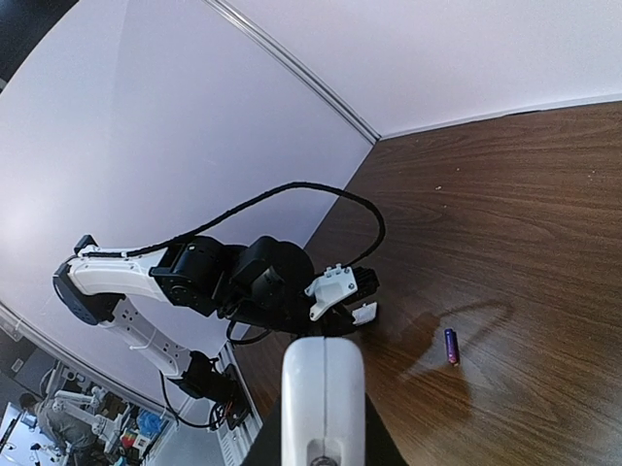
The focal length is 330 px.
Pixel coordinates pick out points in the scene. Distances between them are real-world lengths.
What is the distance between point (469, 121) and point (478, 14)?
237 mm

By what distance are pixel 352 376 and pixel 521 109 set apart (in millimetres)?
608

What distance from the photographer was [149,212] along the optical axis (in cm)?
74.9

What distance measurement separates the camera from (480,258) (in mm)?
393

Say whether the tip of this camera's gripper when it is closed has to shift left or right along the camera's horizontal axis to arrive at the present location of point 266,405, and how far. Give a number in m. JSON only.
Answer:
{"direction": "left", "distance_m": 0.092}

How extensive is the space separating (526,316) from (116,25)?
105.7 cm

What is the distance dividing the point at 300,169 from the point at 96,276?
623mm

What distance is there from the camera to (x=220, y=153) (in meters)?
0.808

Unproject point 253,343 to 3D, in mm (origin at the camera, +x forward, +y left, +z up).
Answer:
(741, 147, -266)

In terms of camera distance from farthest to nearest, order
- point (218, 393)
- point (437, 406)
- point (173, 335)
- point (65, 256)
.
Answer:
point (173, 335)
point (65, 256)
point (218, 393)
point (437, 406)

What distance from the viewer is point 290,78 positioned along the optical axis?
866mm

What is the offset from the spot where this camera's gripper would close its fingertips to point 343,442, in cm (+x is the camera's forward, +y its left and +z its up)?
(-3.9, -0.4, 1.5)

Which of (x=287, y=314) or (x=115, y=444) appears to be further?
(x=115, y=444)

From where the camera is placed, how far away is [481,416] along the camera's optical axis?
26.4cm

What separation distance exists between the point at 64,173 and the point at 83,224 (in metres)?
0.141

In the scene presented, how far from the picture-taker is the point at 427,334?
39.0 centimetres

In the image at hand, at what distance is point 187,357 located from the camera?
584mm

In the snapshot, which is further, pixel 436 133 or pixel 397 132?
pixel 397 132

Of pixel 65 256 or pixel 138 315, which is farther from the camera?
pixel 65 256

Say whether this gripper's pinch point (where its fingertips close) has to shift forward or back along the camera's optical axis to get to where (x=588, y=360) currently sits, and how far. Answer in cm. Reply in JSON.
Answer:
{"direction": "forward", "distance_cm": 11.8}

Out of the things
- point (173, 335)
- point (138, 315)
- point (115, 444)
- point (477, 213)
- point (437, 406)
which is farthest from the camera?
point (115, 444)

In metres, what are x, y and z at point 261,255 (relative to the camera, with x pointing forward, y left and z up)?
(0.326, 0.053, -0.025)

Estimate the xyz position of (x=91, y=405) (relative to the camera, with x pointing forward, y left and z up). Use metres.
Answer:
(1.054, 0.964, -0.752)

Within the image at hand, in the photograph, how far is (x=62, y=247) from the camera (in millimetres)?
661

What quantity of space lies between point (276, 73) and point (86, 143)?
1.791ft

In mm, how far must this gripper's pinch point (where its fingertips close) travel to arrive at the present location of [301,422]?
40

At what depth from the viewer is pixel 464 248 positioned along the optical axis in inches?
16.81
